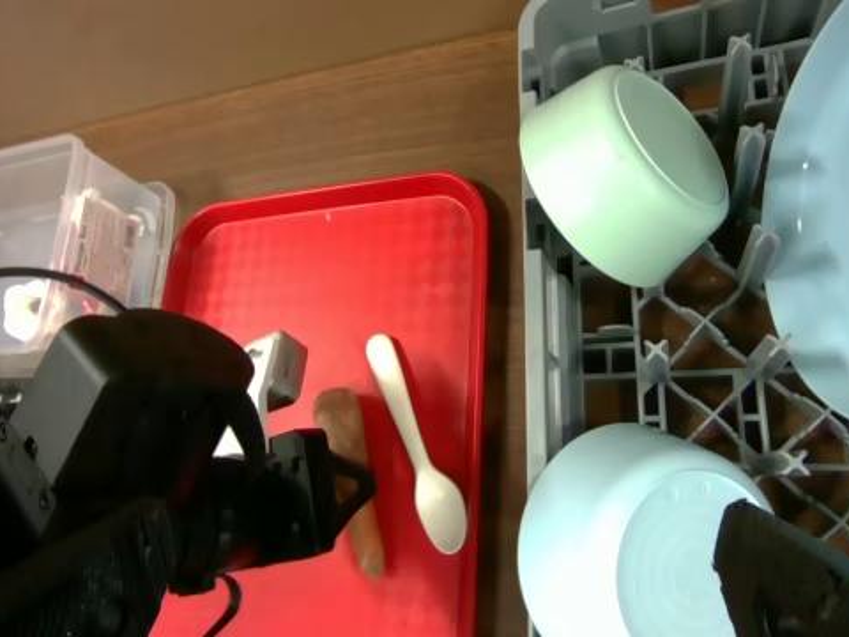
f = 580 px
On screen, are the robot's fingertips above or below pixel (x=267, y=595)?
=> above
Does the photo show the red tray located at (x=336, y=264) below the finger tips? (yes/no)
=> no
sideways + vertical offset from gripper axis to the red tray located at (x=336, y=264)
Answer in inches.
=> left by 3.5, down by 3.2
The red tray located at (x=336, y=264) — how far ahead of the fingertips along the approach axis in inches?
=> 14.3
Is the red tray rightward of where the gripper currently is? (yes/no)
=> no
